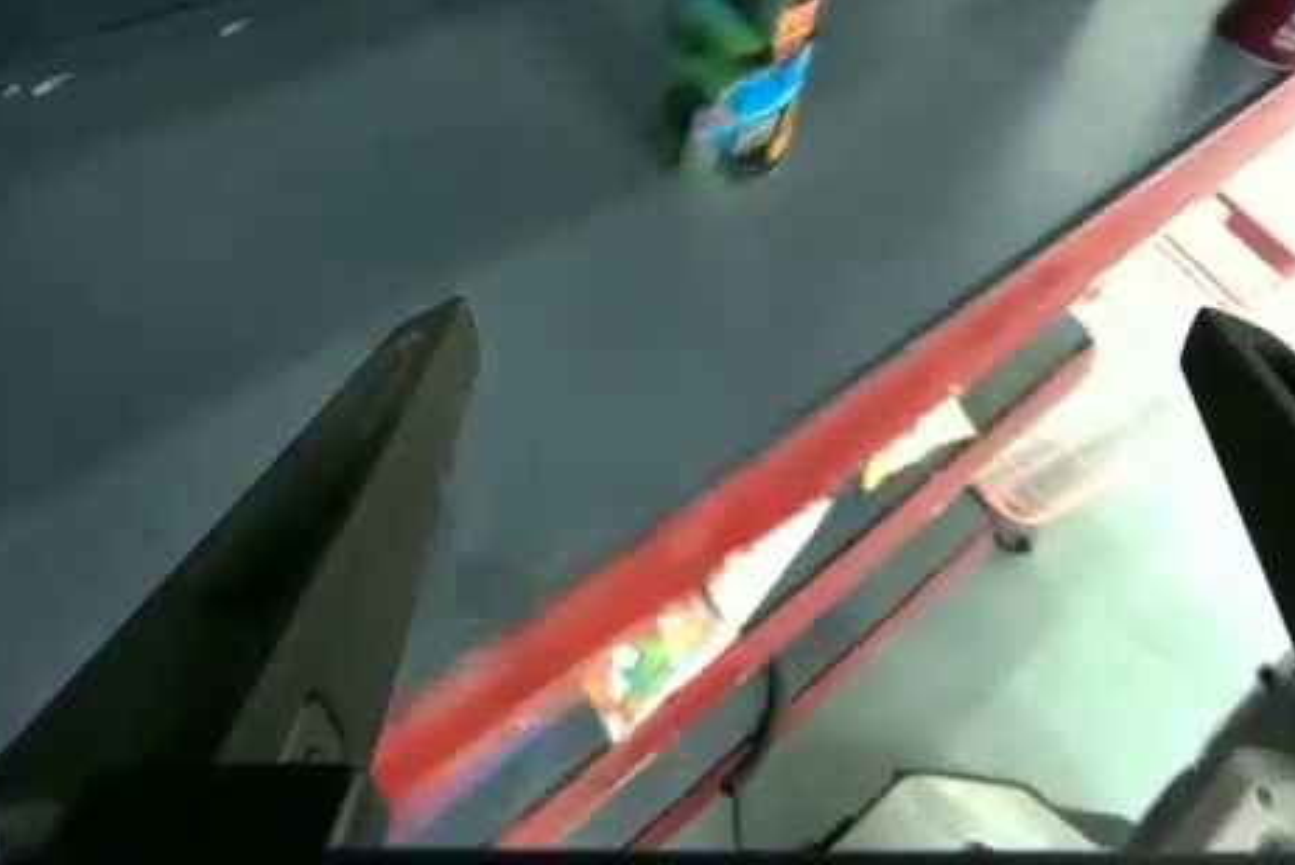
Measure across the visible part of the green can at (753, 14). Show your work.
Actual size ≈ 6.3 cm
Endpoints: (669, 4), (816, 22)
Size in the image = √((816 - 669)² + (22 - 4)²) = 148 px
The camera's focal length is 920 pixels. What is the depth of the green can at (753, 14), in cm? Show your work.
Depth = focal length · actual size / size in the image = 920 · 6.3 / 148 = 39.2 cm
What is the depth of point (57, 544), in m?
0.32
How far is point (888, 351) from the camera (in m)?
0.41
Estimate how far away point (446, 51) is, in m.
0.48
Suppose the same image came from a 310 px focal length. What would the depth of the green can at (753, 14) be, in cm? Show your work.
Depth = focal length · actual size / size in the image = 310 · 6.3 / 148 = 13.2 cm
